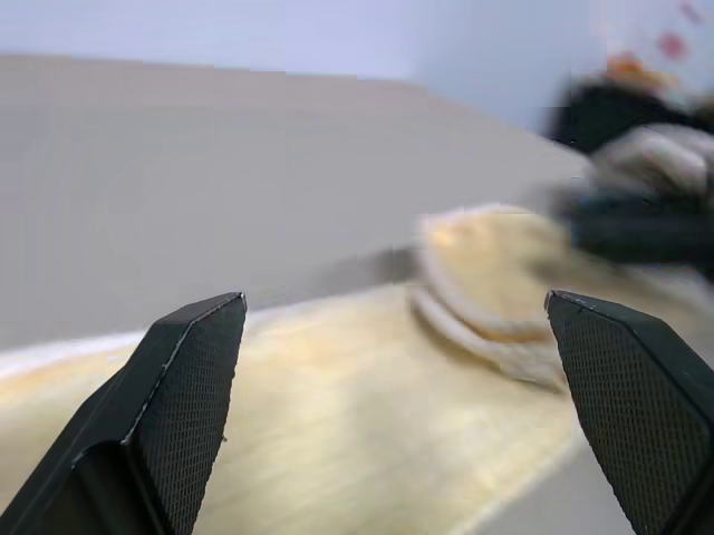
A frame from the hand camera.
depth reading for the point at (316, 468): 15cm.
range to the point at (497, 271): 25cm.
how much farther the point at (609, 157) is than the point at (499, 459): 22cm.
